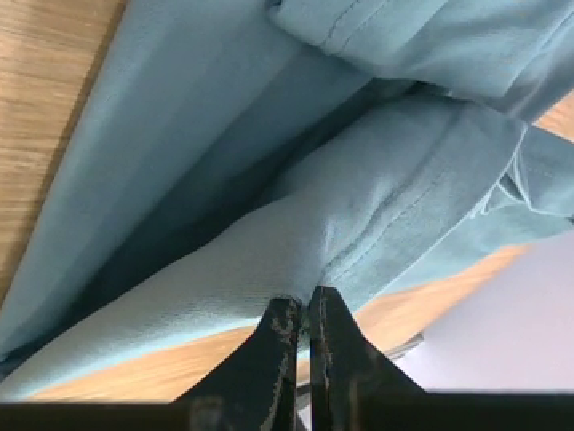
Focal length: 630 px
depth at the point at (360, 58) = 17.8 cm
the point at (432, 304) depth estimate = 70.5 cm
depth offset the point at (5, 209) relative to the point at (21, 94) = 3.4 cm
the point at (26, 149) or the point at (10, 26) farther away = The point at (26, 149)
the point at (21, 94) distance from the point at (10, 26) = 2.2 cm
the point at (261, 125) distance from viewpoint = 20.4 cm
